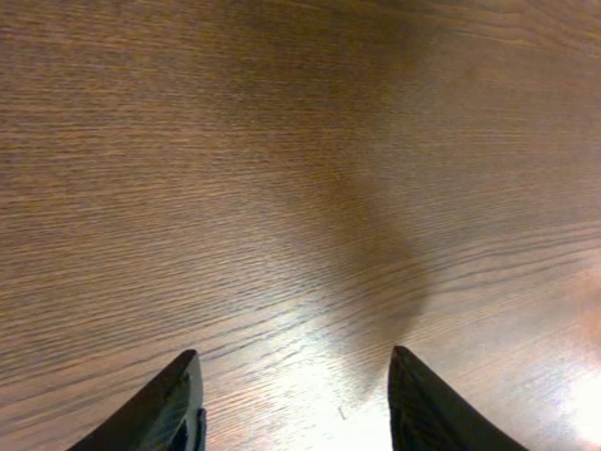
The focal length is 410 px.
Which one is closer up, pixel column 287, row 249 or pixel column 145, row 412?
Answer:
pixel column 145, row 412
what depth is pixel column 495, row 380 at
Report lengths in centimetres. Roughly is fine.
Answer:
33
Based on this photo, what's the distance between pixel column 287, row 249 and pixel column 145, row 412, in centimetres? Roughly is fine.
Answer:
14
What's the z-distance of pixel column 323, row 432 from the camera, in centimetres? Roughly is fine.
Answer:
24
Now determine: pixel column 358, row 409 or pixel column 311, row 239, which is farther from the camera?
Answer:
pixel column 358, row 409
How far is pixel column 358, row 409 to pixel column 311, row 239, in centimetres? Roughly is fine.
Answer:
12
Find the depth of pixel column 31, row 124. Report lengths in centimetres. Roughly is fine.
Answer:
13
